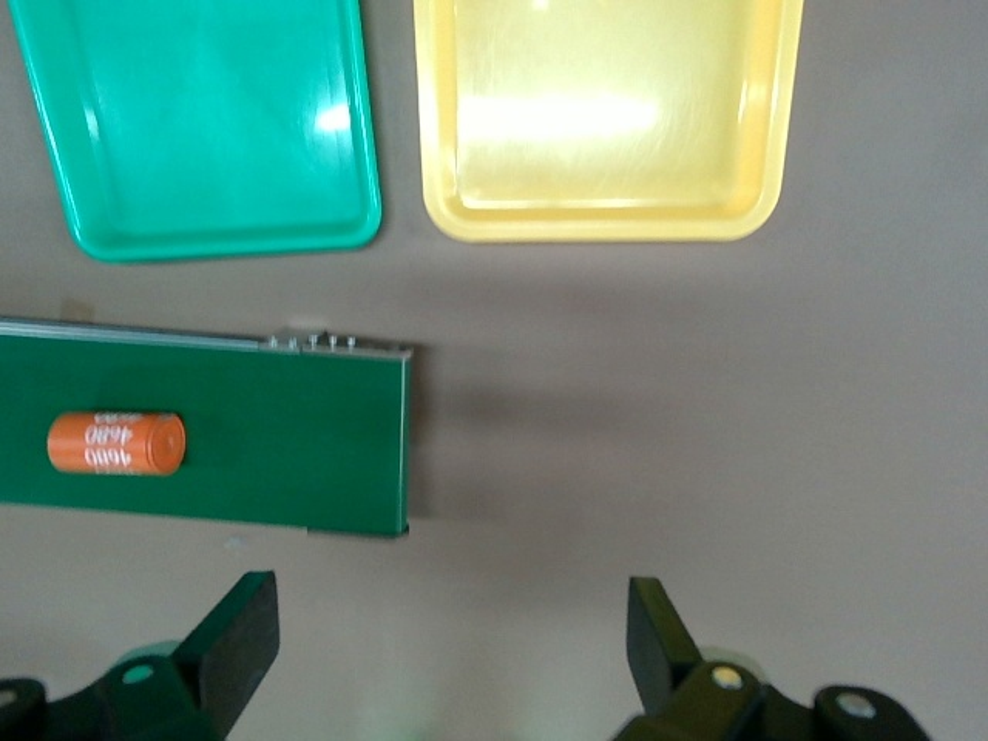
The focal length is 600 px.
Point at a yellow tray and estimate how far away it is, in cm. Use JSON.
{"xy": [584, 119], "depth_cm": 45.3}
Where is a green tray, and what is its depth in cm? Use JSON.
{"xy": [207, 122], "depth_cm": 46.7}
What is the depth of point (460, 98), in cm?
45.2
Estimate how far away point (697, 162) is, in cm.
45.8
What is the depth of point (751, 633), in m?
0.579
